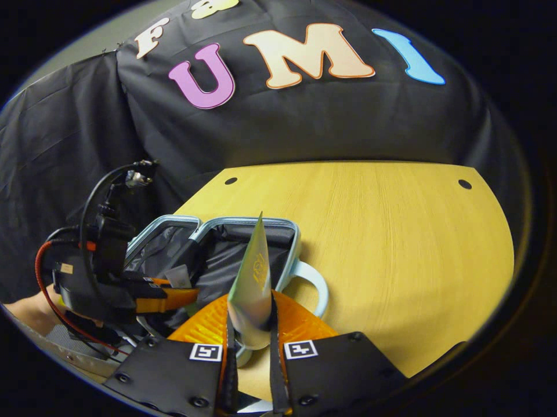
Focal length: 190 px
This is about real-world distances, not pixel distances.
- range pixel [234, 205] to pixel [138, 219]: 67.8 centimetres
- range pixel [389, 270] to pixel [404, 160]: 50.8 centimetres
- distance from camera to pixel [234, 205]: 58.9 centimetres
- estimated depth of pixel [404, 160]: 56.5 centimetres
- deeper of pixel [389, 270] and pixel [252, 298]: pixel [389, 270]
- pixel [199, 151] depth value: 76.5 centimetres
- distance from camera to pixel [138, 219]: 82.4 centimetres
- camera depth of pixel [200, 201]: 67.2 centimetres
